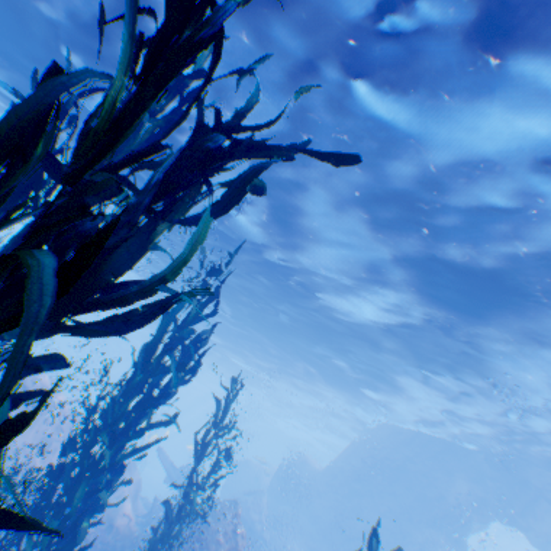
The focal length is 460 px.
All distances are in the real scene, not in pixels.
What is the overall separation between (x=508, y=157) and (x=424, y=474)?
82.2 feet

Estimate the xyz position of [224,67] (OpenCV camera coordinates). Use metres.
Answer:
(-1.08, -4.32, 9.85)

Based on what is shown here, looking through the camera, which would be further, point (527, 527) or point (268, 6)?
point (527, 527)

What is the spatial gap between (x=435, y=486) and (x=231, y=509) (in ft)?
55.4

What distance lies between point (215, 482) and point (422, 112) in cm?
809

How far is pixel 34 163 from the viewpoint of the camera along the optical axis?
161 centimetres

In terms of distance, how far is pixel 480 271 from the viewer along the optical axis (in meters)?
11.8

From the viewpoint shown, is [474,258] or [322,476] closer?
[474,258]

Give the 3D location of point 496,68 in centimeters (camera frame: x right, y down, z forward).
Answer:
(333, -310, 722)

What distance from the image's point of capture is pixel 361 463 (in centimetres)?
3017

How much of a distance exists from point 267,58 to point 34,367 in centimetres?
229

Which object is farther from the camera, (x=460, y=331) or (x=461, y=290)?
(x=460, y=331)

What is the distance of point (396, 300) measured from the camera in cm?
1539

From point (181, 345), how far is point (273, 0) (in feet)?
19.9

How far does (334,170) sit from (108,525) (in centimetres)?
1539

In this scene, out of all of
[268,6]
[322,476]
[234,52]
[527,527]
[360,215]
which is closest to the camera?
[268,6]

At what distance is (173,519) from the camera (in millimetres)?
8818

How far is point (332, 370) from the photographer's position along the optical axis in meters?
26.8

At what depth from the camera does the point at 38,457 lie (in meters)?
17.0

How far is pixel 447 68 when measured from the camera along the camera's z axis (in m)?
7.59

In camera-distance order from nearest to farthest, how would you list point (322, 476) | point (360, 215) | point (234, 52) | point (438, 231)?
point (234, 52) < point (438, 231) < point (360, 215) < point (322, 476)

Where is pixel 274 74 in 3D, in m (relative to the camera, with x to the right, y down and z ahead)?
(-0.02, -3.96, 9.37)

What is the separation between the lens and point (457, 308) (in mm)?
13946
